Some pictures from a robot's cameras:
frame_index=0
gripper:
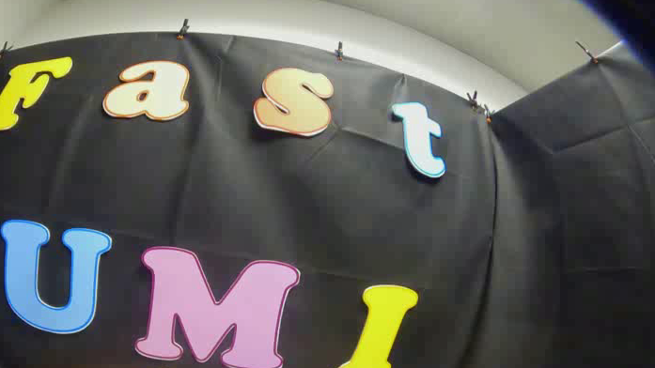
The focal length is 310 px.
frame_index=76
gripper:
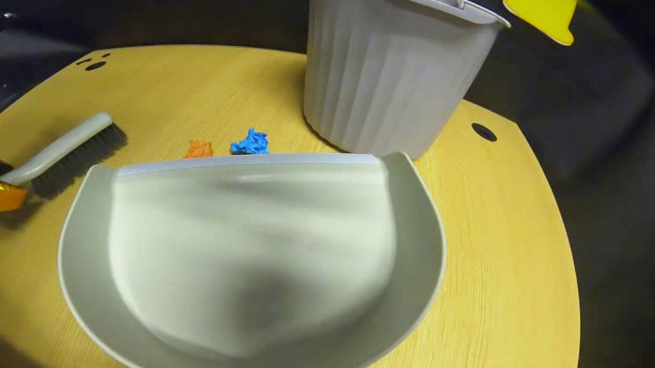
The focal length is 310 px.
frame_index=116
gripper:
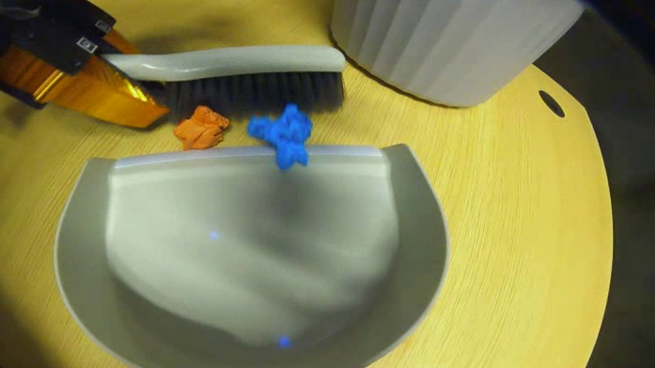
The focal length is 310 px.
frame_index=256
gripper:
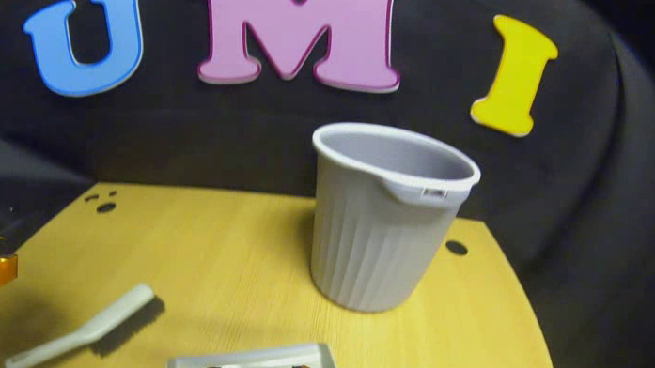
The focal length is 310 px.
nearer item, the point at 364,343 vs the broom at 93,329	the broom at 93,329
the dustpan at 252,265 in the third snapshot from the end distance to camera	0.16 meters
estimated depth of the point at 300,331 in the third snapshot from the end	0.14 meters
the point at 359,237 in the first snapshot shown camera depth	0.71 meters
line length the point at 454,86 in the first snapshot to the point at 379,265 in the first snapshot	0.94 meters
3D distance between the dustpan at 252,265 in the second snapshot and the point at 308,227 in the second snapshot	0.04 meters
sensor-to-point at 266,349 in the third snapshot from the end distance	0.13 meters
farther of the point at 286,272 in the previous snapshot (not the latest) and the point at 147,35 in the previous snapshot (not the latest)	the point at 147,35 in the previous snapshot (not the latest)
